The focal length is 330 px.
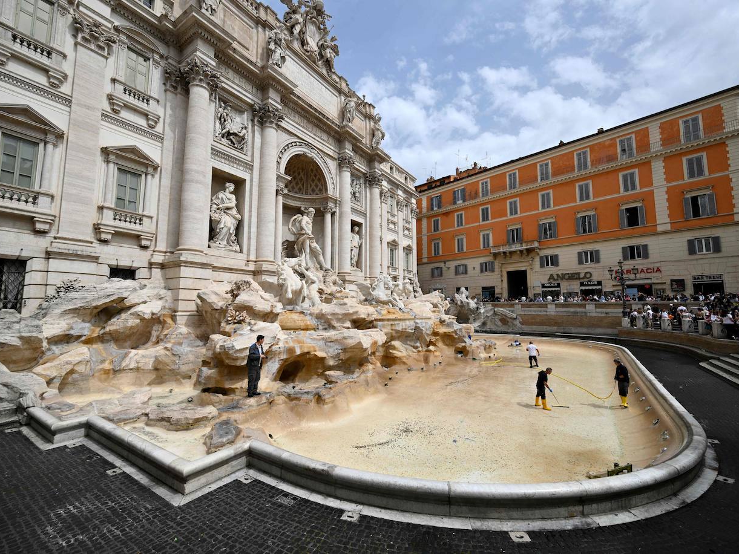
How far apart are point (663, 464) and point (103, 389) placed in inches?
437

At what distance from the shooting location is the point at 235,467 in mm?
4433

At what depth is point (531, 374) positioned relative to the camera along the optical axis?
1198 cm

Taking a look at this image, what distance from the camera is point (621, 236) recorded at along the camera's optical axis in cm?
2552

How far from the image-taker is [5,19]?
9.35 meters

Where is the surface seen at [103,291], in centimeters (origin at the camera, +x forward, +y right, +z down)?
(934, -753, 42)

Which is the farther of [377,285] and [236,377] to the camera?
[377,285]

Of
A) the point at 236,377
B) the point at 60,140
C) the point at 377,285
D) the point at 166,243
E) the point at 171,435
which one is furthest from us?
the point at 377,285

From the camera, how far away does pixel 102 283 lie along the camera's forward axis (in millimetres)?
9839

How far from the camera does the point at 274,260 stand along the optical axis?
15403mm

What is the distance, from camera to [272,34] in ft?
52.1

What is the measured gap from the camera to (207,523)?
344cm

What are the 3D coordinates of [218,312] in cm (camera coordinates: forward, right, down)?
(1057, -485, 113)

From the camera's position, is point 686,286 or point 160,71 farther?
point 686,286

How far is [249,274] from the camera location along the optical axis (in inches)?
576

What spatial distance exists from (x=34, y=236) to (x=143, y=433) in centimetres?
787

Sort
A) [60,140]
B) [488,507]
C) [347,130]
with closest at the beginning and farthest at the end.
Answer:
[488,507] → [60,140] → [347,130]

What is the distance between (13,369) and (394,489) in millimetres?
8769

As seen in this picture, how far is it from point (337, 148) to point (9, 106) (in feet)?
47.7

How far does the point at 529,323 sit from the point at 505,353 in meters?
8.56

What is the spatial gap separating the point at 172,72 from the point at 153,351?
36.5 ft

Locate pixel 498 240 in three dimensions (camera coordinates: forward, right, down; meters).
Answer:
(31.91, 12.46, -3.54)

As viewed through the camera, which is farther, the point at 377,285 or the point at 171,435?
the point at 377,285
